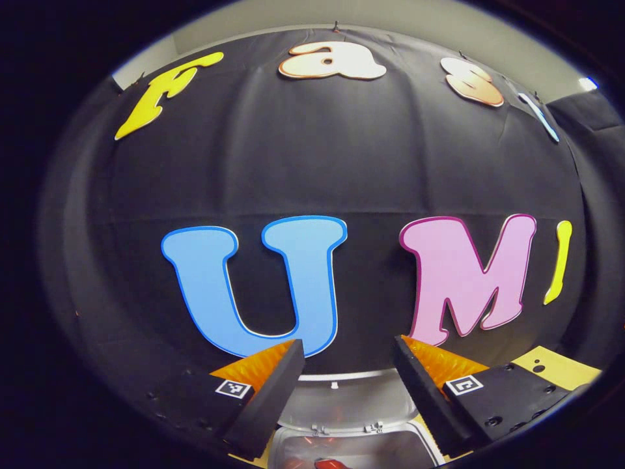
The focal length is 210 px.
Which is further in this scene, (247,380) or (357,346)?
(357,346)

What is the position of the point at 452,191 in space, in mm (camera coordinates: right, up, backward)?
(243, 91, -298)

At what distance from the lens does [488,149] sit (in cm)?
28.6

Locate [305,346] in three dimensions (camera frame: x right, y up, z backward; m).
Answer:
(-0.022, -0.231, -0.329)

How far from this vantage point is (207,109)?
1.020ft

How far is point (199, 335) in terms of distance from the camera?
338 mm

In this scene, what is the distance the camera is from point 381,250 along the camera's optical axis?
12.27 inches

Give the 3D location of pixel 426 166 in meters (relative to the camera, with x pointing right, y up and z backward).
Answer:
(0.190, 0.136, -0.300)

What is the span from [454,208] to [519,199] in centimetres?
20.7

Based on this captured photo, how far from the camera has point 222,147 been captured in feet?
1.006

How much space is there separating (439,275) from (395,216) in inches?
5.69

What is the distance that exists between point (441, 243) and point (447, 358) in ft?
0.896

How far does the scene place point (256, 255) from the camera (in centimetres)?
31.5

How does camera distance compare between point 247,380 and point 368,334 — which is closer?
point 247,380

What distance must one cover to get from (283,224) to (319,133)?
176 mm

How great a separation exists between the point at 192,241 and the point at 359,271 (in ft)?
0.930

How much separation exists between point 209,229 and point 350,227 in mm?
225

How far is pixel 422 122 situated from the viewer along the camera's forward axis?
0.296m

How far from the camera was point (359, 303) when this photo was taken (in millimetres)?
321

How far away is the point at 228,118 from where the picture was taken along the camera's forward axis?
12.04 inches

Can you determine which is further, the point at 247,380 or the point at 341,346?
the point at 341,346
